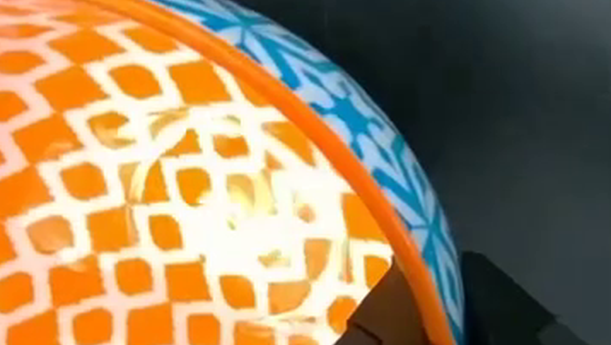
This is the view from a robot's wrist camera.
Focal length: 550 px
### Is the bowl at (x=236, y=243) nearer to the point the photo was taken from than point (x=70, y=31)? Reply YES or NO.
NO.

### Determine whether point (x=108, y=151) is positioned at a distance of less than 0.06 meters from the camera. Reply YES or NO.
NO.

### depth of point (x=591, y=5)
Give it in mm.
124 millimeters.

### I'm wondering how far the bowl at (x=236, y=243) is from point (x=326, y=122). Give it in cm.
7.8 centimeters.

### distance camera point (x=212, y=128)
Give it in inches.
5.5 inches.

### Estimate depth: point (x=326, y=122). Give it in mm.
78 millimeters.

